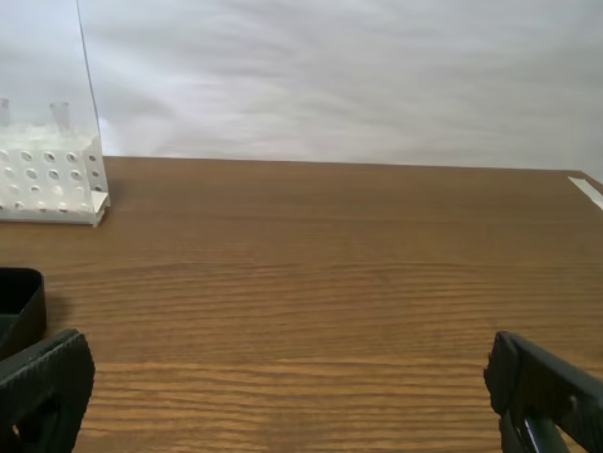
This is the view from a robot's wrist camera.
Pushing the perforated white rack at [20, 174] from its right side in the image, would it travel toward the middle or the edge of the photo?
the edge
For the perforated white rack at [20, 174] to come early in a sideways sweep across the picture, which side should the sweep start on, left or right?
left
